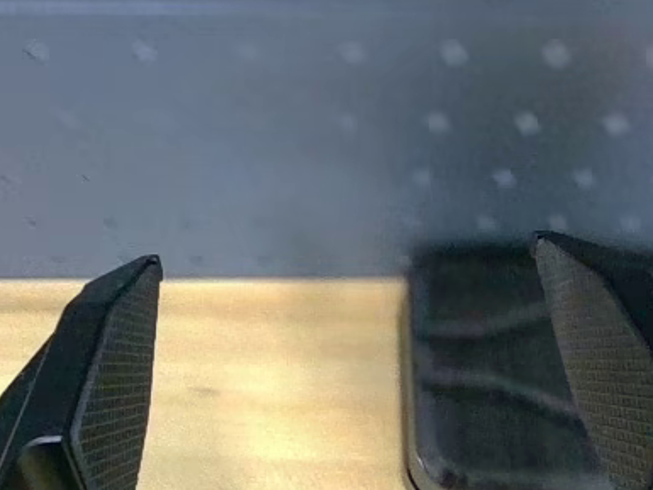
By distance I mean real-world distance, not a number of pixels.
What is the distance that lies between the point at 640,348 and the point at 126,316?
75 millimetres

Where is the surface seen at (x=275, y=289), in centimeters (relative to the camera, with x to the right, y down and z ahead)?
(-2.2, 1.9, 28.3)

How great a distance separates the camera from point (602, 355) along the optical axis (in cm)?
10.5

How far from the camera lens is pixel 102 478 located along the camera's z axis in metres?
0.086

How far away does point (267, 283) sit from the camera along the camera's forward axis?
284 millimetres

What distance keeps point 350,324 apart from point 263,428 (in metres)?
0.055

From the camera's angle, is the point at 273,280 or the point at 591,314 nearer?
the point at 591,314

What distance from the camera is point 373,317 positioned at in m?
0.283

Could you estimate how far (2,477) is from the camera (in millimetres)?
71

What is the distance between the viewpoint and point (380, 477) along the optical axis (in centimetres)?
25.0

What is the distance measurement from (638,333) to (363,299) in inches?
7.65

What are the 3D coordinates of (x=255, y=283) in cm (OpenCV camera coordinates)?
(-3.0, 1.6, 28.4)

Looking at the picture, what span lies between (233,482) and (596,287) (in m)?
0.177

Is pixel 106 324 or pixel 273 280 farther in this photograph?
pixel 273 280

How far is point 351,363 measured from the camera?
0.272 meters

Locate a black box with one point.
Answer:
(524,380)

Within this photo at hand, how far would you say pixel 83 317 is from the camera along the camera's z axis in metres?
0.097
